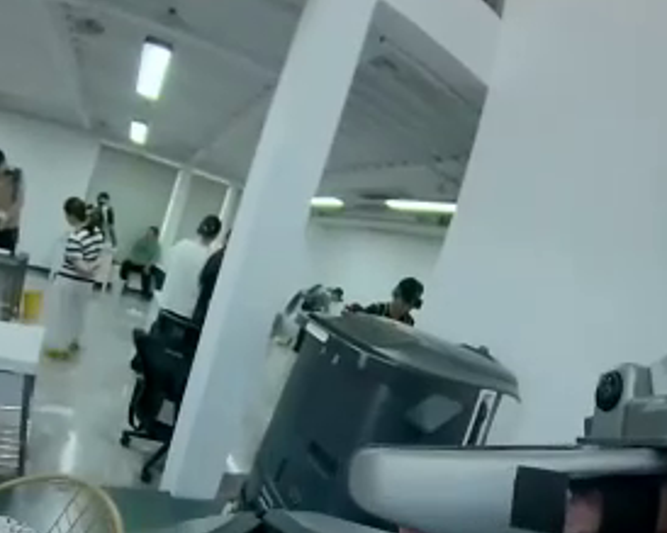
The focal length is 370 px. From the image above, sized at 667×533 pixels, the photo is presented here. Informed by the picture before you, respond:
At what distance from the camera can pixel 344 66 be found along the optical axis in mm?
1529

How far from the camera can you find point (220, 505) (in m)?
1.45

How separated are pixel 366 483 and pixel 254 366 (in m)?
1.48

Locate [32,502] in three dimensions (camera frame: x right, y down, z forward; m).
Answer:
(-1.243, 0.972, 1.016)

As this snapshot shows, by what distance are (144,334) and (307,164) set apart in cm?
119.7

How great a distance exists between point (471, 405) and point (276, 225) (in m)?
0.97

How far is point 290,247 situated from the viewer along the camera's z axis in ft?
4.97

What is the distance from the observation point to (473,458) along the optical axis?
11.0 centimetres

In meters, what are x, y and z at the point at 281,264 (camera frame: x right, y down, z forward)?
(-0.213, -0.012, 1.507)

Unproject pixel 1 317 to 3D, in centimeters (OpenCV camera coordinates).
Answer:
(-276.0, 33.7, 230.0)

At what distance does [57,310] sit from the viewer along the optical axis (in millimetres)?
2956

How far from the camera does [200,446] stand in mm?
1457

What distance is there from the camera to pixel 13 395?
115.0 cm

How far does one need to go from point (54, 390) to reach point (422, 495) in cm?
328.9

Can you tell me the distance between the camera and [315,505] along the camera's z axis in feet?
3.10

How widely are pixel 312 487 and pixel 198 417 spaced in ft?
2.35

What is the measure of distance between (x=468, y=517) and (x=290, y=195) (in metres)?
1.45

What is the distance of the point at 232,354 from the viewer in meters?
1.46
